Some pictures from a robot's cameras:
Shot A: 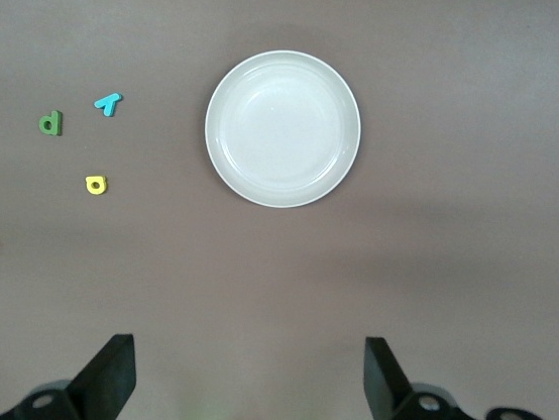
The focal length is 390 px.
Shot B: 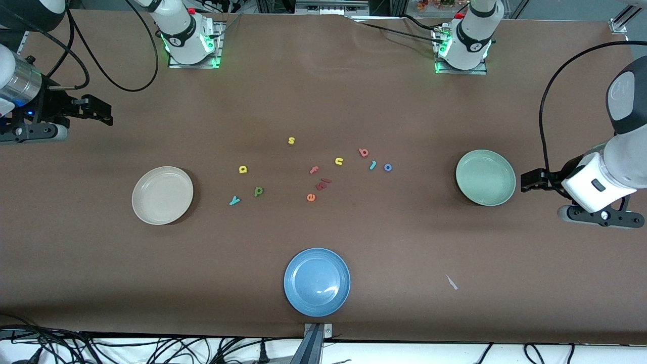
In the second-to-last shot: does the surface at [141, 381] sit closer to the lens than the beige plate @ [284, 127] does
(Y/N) N
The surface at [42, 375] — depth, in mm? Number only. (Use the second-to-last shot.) 620
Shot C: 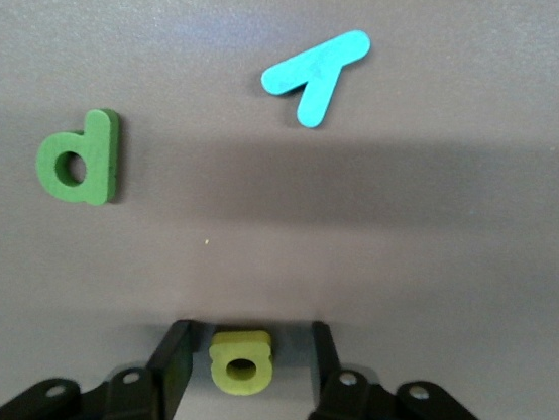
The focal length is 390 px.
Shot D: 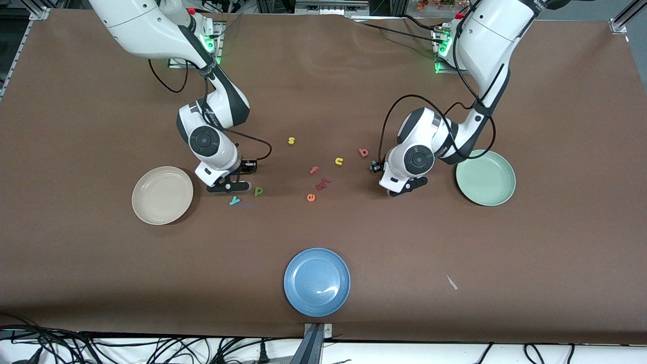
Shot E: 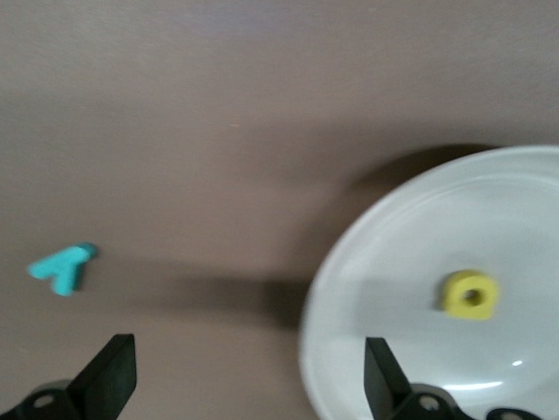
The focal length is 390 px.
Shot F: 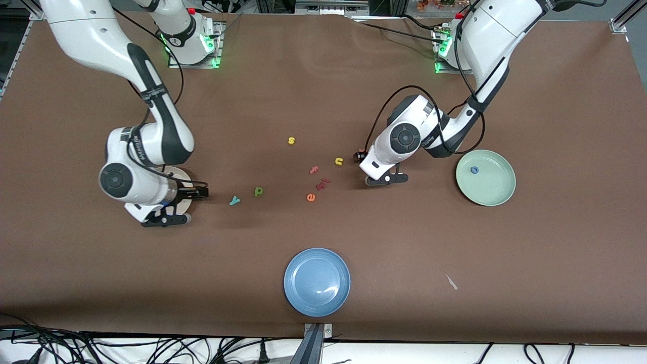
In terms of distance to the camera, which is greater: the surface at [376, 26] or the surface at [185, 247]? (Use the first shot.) surface at [185, 247]
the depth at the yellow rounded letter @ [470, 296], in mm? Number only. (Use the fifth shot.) 208
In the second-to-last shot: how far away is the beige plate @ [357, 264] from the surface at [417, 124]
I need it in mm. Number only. 74
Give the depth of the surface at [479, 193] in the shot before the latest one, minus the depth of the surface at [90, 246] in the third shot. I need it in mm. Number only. 43
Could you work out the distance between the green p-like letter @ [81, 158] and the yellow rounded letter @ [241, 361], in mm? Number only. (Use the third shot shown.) 99
